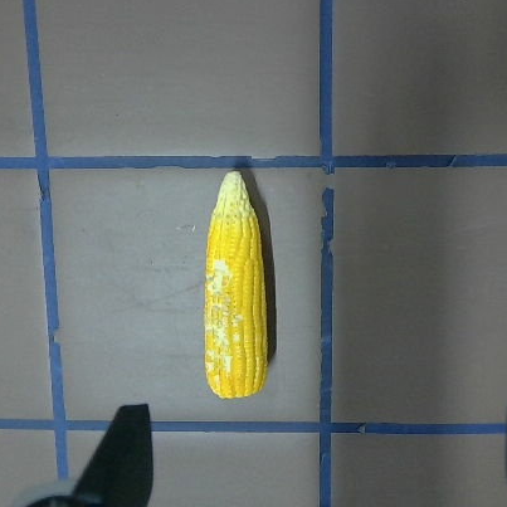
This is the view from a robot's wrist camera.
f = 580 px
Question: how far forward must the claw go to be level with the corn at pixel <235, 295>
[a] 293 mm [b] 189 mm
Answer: a

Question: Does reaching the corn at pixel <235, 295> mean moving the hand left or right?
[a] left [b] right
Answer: a

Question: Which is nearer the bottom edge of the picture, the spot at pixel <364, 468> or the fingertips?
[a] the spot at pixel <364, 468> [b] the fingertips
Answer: a

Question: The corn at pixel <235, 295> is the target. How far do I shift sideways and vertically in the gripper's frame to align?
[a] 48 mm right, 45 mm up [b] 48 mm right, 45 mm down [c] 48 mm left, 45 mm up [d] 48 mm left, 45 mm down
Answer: d

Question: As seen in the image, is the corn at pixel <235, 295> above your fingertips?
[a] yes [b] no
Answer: a

